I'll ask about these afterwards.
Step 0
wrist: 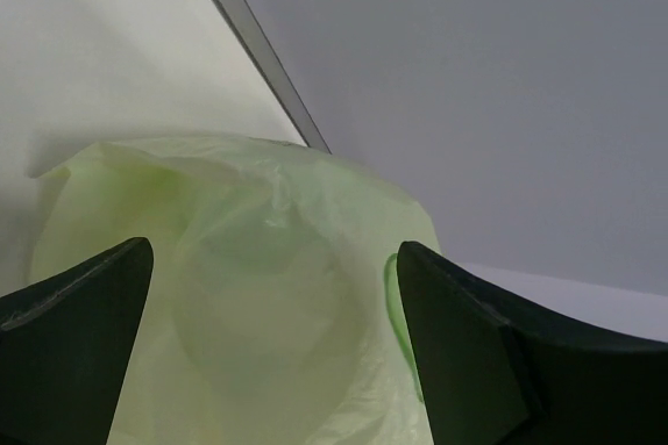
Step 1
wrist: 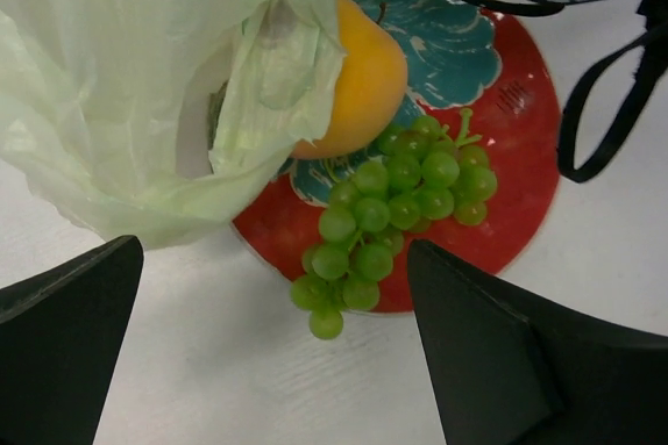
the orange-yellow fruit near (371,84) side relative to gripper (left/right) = Right.
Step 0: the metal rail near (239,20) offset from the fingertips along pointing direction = 0.180 metres.
